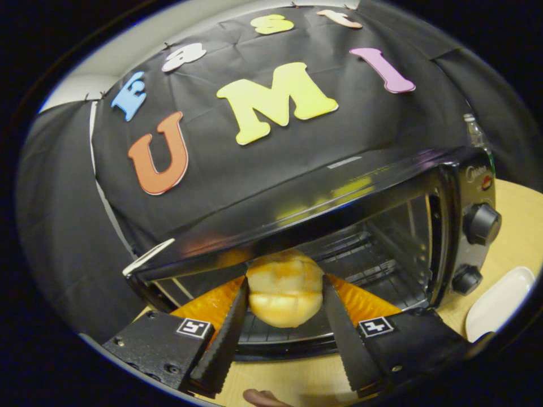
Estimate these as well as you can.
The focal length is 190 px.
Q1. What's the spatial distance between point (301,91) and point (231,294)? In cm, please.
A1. 61.9 centimeters.

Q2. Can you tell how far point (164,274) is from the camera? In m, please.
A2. 0.123 meters.

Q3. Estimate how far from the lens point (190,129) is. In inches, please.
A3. 21.2 inches.

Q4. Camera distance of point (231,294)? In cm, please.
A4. 11.1 centimeters.

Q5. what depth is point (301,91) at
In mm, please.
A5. 476 millimeters.

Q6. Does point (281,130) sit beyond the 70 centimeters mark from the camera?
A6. No.

